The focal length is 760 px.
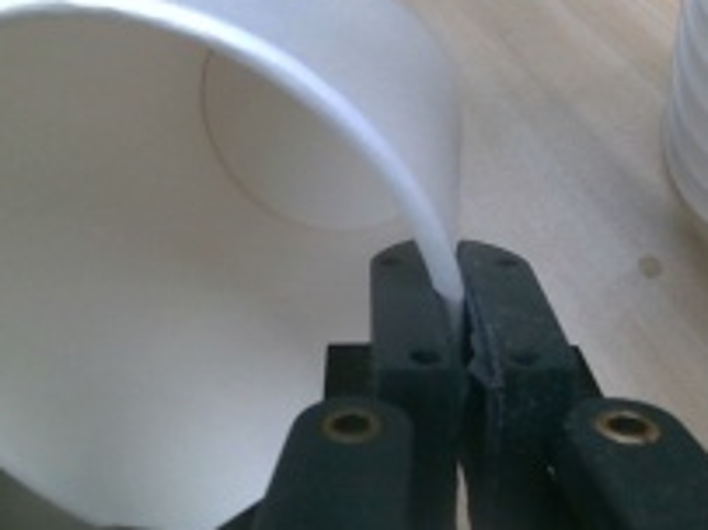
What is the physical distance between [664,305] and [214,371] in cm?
11.5

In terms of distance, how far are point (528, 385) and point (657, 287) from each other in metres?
0.136

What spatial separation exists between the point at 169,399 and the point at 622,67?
16.9 cm

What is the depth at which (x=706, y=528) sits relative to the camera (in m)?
0.057

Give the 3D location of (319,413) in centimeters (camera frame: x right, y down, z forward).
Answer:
(-0.3, 1.4, 7.4)

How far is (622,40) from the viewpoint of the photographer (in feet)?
0.786

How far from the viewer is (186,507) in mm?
148

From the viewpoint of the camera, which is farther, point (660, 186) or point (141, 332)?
point (660, 186)

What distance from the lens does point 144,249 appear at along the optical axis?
16.9 cm

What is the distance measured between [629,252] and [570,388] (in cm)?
13.9

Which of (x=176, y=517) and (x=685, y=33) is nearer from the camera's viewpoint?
(x=176, y=517)

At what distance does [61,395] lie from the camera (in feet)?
0.487

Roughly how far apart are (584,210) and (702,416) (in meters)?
0.065

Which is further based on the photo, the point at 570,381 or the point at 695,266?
the point at 695,266

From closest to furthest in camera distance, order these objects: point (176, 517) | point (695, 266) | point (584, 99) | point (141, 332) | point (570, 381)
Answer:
point (570, 381) → point (176, 517) → point (141, 332) → point (695, 266) → point (584, 99)

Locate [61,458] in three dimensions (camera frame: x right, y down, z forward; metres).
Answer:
(-0.054, 0.036, 0.143)

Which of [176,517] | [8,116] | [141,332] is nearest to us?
[8,116]

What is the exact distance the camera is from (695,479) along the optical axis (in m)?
0.063

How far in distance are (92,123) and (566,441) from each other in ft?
0.372

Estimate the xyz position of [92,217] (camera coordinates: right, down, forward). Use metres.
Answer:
(-0.054, -0.010, 0.160)

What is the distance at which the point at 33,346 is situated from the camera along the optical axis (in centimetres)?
14.5

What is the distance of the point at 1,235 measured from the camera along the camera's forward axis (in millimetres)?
136

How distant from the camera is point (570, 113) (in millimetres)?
231
